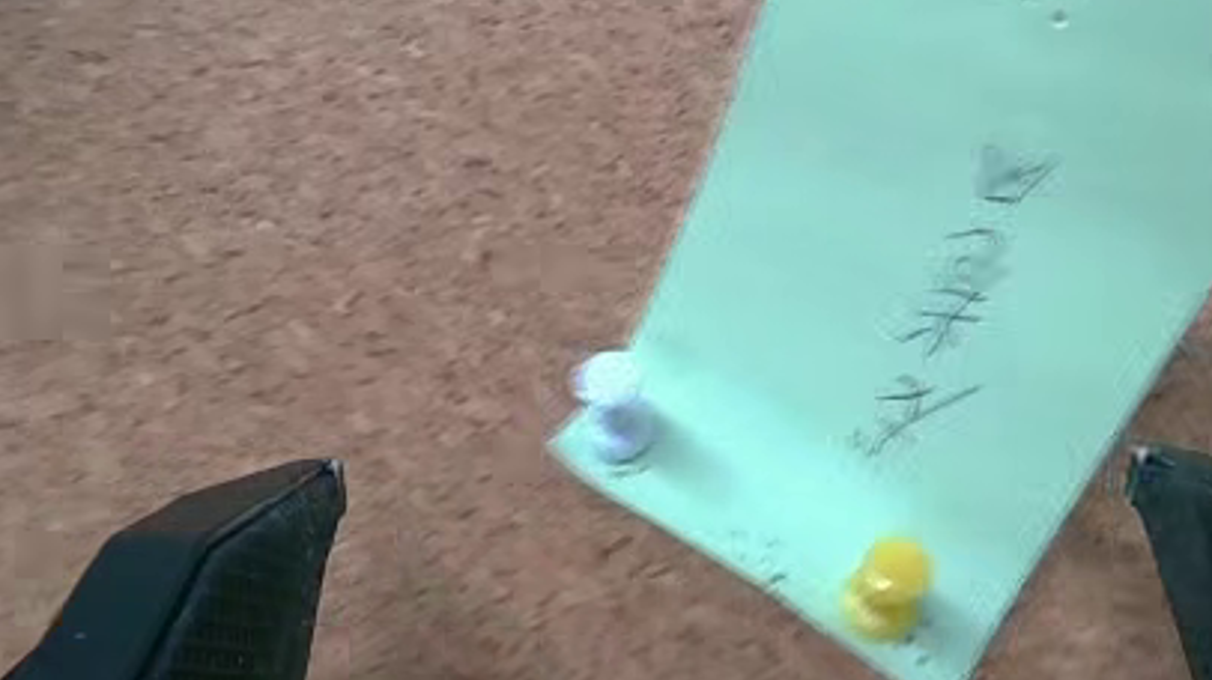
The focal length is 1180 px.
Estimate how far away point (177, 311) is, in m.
0.142
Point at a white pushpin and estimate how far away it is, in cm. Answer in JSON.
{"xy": [613, 398], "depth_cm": 12.2}
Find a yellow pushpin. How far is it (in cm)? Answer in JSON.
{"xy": [891, 586], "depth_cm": 11.4}
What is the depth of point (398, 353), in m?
0.139
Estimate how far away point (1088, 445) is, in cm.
12.0
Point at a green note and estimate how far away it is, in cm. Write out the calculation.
Location: (980, 371)
Opposite edges: (729, 106), (1157, 378)
Size in pixels = √((1157 − 729)² + (378 − 106)²) = 507 px
Actual size ≈ 5.4 cm
Depth = focal length × actual size ÷ size in pixels = 1180 × 5.4 ÷ 507 = 12.6 cm
